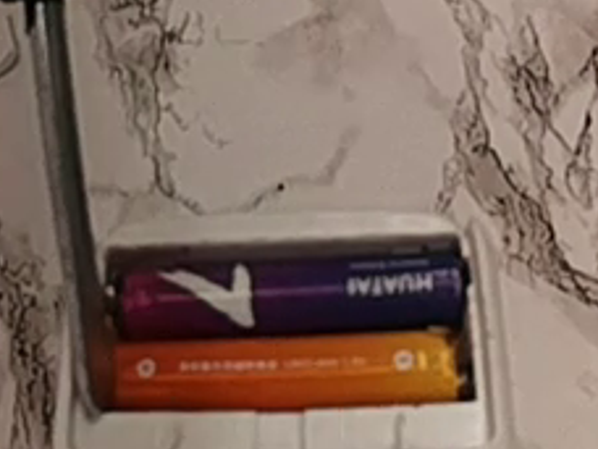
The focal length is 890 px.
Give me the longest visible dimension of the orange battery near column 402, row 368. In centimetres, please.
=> 4.0 cm.
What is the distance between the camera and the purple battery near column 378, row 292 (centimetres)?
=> 10.7 cm.
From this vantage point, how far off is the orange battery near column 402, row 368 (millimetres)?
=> 101 mm.
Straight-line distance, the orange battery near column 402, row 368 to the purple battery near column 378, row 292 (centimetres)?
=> 1.0 cm.
